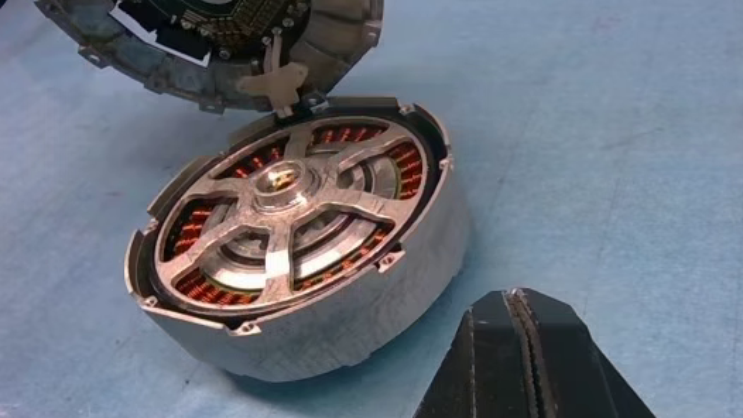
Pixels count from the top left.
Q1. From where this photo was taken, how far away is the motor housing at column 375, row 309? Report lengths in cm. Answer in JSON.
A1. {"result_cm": 13.5}

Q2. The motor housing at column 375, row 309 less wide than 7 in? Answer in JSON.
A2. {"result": true}

